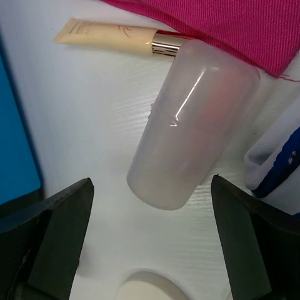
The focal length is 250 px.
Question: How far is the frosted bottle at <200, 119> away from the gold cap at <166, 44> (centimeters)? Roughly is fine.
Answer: 6 cm

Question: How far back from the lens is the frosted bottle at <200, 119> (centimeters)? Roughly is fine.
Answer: 14 cm

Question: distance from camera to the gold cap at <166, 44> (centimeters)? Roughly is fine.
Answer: 16 cm

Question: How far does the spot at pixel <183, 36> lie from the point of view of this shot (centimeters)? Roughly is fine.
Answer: 16 cm

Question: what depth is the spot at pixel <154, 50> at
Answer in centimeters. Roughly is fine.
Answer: 17 cm

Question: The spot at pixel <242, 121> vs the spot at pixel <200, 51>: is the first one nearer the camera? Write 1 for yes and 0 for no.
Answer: 0

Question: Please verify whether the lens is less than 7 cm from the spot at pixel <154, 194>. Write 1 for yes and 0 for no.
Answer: 0

